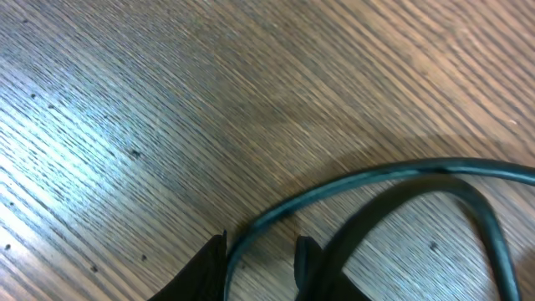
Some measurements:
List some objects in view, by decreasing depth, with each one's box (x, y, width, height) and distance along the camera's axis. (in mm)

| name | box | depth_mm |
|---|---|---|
| black cable | [296, 175, 225, 126] | 96 |
| black cable | [224, 158, 311, 142] | 90 |

